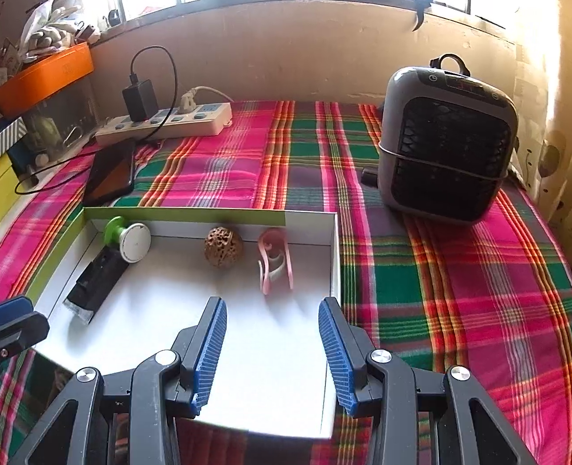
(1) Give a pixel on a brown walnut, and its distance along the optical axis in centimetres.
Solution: (223,246), 19 centimetres
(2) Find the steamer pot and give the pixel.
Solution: I'd need a view that shows the steamer pot, and this one doesn't.
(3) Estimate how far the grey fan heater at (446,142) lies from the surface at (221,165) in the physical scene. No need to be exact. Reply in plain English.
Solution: A string stretched from the surface at (221,165) to the grey fan heater at (446,142) would measure 24 centimetres.
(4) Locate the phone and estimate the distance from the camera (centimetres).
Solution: (112,173), 31 centimetres
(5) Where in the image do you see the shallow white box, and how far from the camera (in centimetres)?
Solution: (165,307), 18 centimetres
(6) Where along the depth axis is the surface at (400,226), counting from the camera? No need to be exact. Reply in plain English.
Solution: The photo places the surface at (400,226) at a depth of 23 centimetres.
